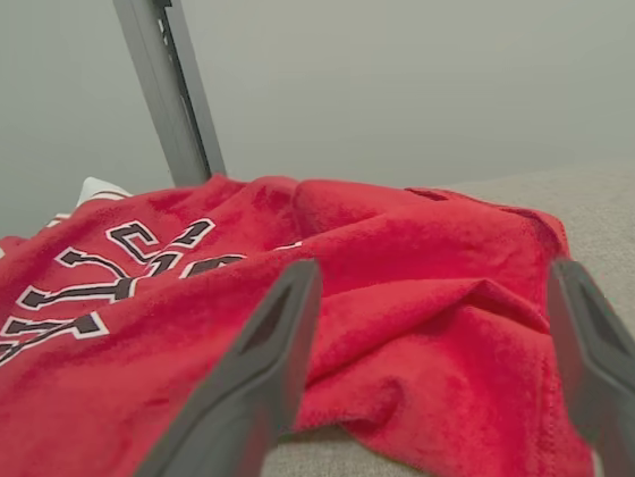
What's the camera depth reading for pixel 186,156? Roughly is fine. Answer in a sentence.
Pixel 186,156 sits 737 mm from the camera.
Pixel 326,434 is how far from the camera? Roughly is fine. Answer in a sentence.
Pixel 326,434 appears at a camera distance of 209 mm.
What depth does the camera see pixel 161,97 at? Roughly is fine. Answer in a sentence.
The range from the camera to pixel 161,97 is 698 mm.
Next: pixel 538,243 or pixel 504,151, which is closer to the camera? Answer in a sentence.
Between pixel 504,151 and pixel 538,243, the nearer to the camera turns out to be pixel 538,243.
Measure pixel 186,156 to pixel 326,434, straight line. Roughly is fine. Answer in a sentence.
A string stretched from pixel 186,156 to pixel 326,434 would measure 579 mm.
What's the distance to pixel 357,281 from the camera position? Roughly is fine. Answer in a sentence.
The distance between the lens and pixel 357,281 is 251 mm.
